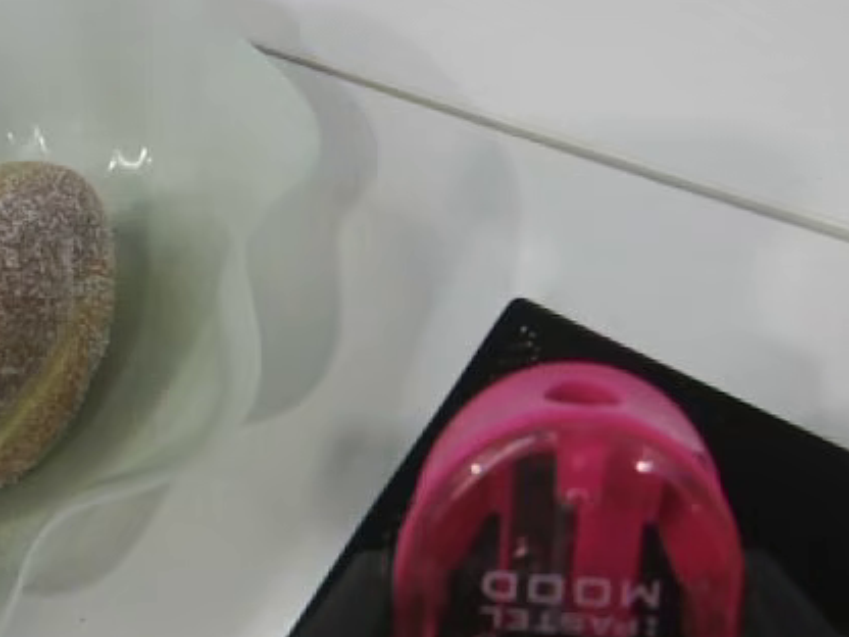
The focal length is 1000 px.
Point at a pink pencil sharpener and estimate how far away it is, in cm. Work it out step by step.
Location: (568, 560)
Edges: (397, 550), (741, 558)
Span in the image = √((741 - 397)² + (558 - 550)²) = 344 px
True span ≈ 3.5 cm
Distance from the camera = focal length × true span / span in the image = 1000 × 3.5 / 344 = 10.2 cm
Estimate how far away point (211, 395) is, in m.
0.265
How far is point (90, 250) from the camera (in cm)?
26.4
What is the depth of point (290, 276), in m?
0.290
